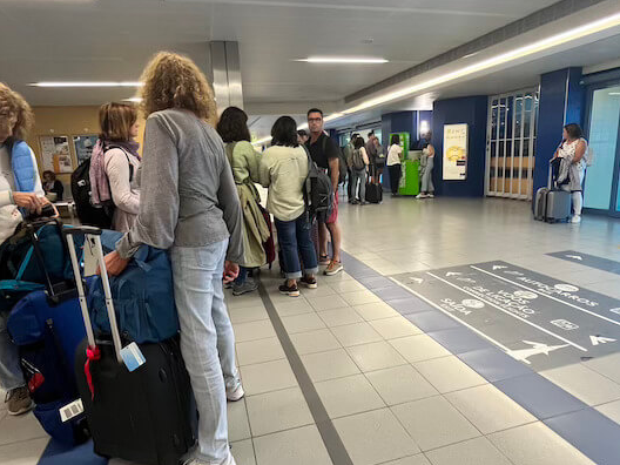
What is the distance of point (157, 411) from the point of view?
145 cm

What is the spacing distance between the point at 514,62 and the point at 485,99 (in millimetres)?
4251

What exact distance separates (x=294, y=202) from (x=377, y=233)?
3.21 m

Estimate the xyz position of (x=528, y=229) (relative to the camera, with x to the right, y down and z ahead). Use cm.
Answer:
(346, -5, 629)

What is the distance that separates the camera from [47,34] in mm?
4875

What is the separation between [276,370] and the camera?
2386mm

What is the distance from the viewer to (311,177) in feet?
11.9

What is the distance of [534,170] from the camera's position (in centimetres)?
797

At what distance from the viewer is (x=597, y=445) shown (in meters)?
1.73

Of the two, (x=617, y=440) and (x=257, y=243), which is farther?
(x=257, y=243)

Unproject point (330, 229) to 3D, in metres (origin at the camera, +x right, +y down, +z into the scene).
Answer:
(0.22, -0.03, 4.23)

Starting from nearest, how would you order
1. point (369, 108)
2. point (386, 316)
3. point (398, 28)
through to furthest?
1. point (386, 316)
2. point (398, 28)
3. point (369, 108)

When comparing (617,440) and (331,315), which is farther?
(331,315)

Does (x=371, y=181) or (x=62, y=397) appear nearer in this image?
(x=62, y=397)

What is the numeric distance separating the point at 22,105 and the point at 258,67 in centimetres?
634

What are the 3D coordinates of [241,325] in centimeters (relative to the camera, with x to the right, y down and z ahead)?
(-54, 73, 304)

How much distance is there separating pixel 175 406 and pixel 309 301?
209 centimetres

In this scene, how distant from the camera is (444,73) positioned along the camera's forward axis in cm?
750

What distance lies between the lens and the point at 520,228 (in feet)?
21.0

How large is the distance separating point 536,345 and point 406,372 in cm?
95

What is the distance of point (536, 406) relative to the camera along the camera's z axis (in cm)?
199

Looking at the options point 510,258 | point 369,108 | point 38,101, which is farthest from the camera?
point 369,108

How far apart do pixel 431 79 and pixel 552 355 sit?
22.4 ft
